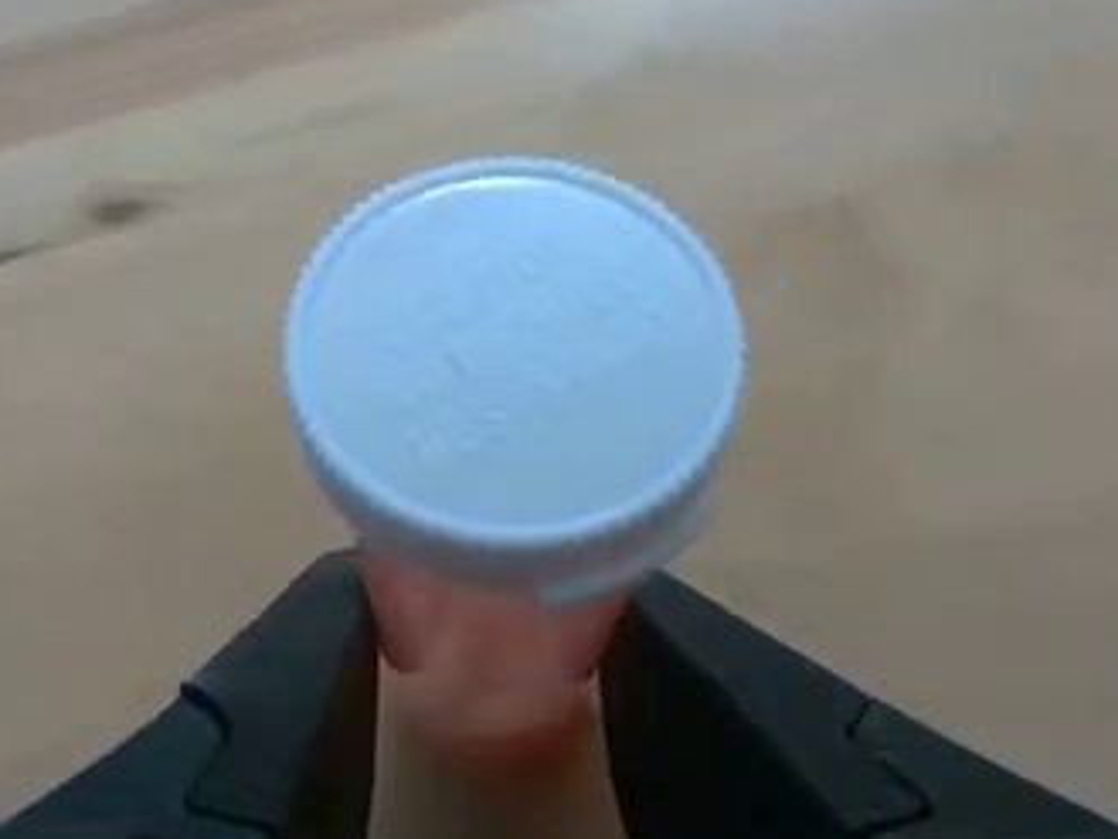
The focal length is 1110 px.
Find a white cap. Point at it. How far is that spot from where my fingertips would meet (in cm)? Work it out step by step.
Where the fingertips would meet: pixel (506, 612), depth ~ 11.0 cm
White cap: pixel (514, 337), depth ~ 6.8 cm
Forward = object depth - fingertip depth = 6.8 - 11.0 = -4.2 cm
Right of the fingertips ~ -0.3 cm
Down from the fingertips ~ -2.4 cm
Straight-line distance = sqrt(forward**2 + right**2 + down**2) = sqrt((-4.2)**2 + (-0.3)**2 + (-2.4)**2) = 4.8 cm
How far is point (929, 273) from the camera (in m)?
0.122
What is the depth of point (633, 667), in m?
0.092
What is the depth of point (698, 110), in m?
0.137
